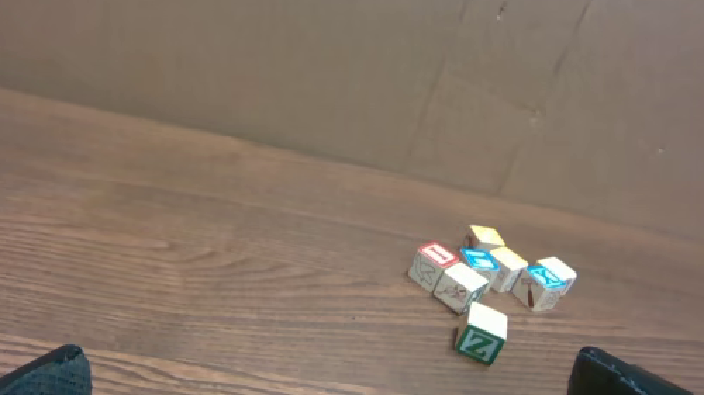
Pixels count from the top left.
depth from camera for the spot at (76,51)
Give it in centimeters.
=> It's 54.9 centimeters away.
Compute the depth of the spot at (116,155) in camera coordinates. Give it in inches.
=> The spot at (116,155) sits about 18.8 inches away.
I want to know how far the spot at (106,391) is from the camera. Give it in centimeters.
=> The depth is 24.8 centimeters.
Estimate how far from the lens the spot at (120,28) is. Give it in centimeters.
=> I'd estimate 54.1 centimeters.
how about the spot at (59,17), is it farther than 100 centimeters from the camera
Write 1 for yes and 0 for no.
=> 0
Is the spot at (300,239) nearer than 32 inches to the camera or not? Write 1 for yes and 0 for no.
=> 1
